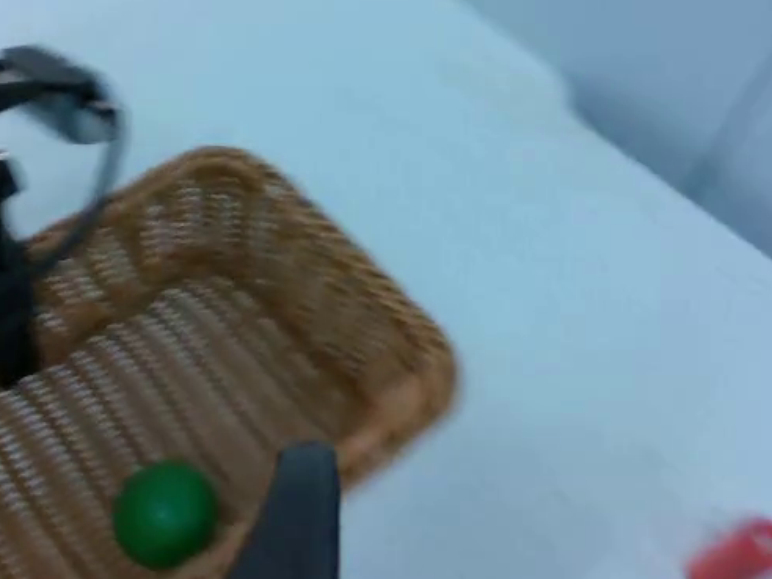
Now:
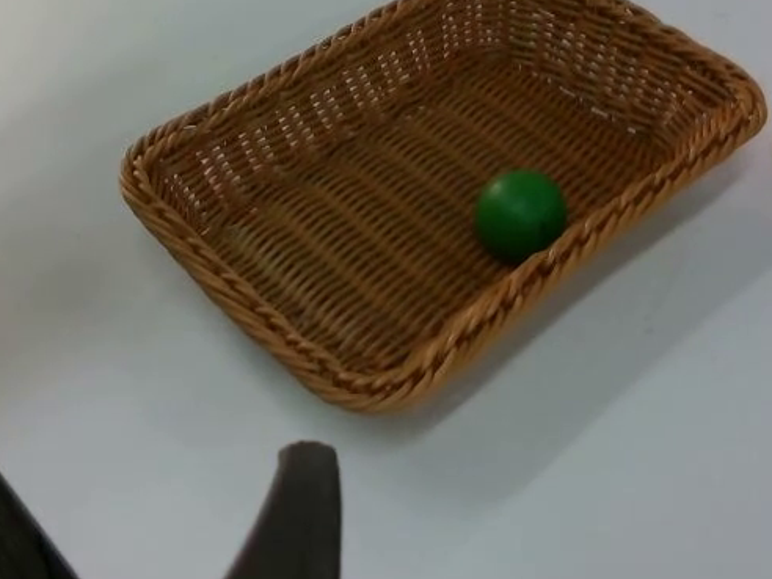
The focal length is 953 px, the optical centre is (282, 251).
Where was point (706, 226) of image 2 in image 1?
out of view
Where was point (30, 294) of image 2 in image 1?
out of view
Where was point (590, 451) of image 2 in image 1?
out of view
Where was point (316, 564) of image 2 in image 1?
on the gripper
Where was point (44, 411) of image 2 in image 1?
out of view
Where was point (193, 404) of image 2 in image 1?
out of view
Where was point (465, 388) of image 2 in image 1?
out of view
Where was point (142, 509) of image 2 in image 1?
out of view
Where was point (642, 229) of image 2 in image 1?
out of view
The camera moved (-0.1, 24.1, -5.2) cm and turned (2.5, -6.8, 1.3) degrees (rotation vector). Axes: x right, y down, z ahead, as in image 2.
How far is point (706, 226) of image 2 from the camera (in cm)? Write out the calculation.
In image 1: out of view, so can't triangulate
Estimated depth ≈ 51.5 cm
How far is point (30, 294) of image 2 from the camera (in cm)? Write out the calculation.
In image 1: out of view, so can't triangulate
Estimated depth ≈ 49.6 cm
